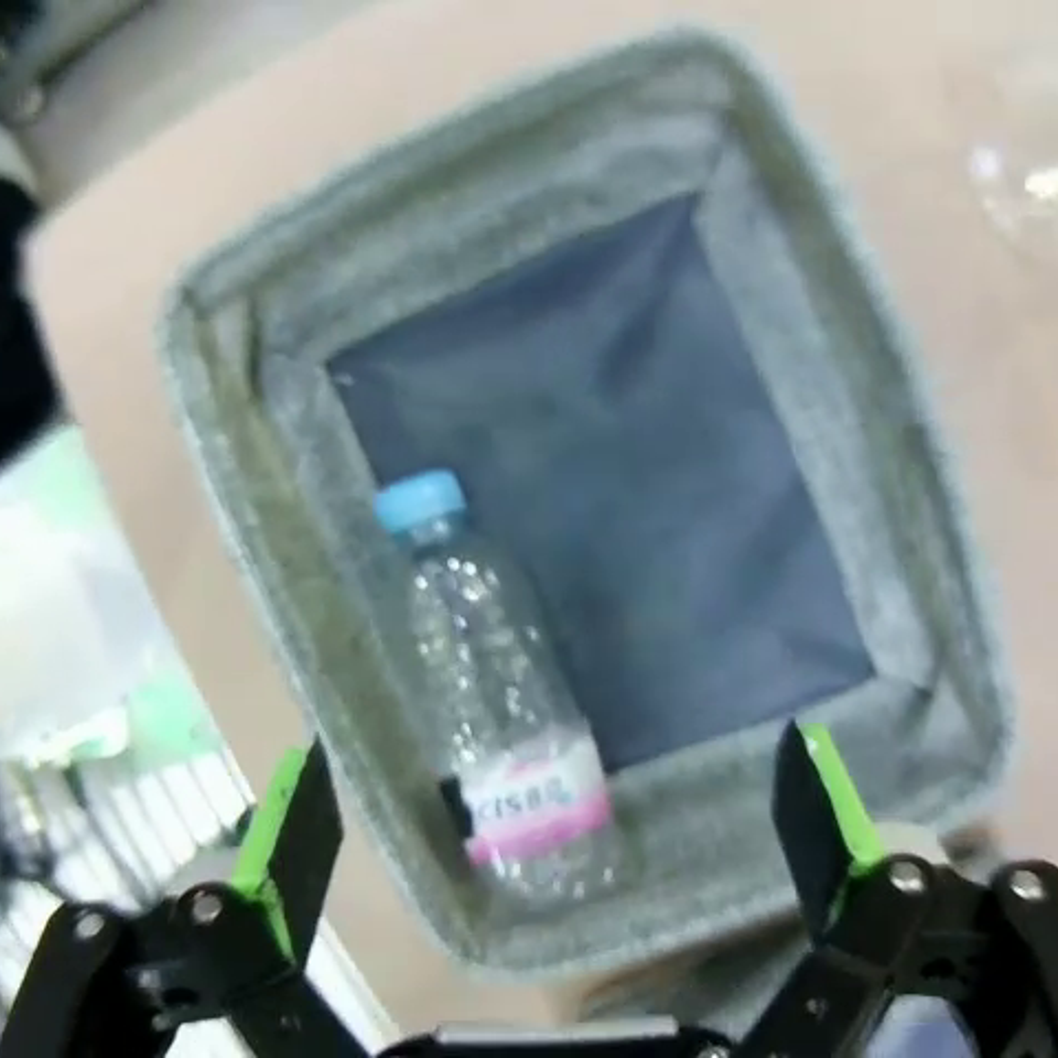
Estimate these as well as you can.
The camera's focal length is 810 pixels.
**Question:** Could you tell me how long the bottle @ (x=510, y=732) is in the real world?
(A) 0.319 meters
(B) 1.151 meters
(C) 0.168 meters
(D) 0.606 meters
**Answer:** (C)

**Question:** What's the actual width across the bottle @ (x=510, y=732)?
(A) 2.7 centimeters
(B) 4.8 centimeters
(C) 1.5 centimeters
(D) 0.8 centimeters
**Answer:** (B)

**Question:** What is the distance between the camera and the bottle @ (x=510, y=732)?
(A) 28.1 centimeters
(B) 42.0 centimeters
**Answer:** (A)

